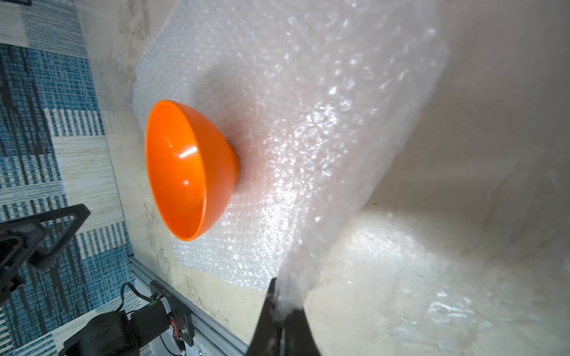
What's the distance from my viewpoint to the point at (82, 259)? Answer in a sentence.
The point at (82, 259) sits 573 mm from the camera.
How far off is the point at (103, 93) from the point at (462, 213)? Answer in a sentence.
The point at (462, 213) and the point at (103, 93) sit about 701 mm from each other.
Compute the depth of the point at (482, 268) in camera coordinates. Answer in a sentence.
Seen from the camera, the point at (482, 268) lies at a depth of 100 mm.
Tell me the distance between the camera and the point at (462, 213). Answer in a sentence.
The point at (462, 213) has a depth from the camera of 101 mm.
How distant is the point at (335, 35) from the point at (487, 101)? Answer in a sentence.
A straight line from the point at (487, 101) to the point at (335, 35) would be 85 mm long.
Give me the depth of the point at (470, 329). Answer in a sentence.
The point at (470, 329) has a depth from the camera of 107 mm.
